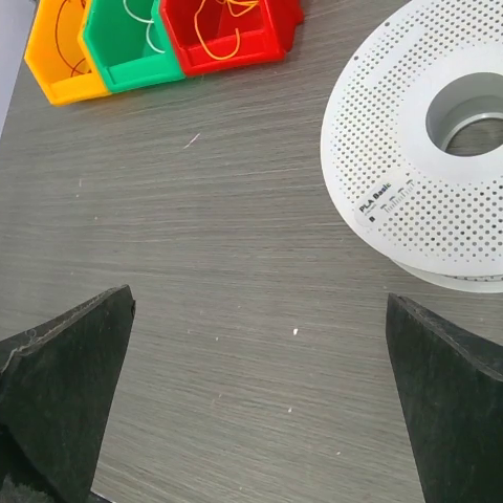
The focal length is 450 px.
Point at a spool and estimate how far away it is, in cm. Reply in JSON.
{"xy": [496, 220], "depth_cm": 25.0}
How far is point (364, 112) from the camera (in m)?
0.309
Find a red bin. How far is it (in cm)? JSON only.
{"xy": [267, 23], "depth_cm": 39.6}
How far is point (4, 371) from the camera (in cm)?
8.1
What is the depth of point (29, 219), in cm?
62.6
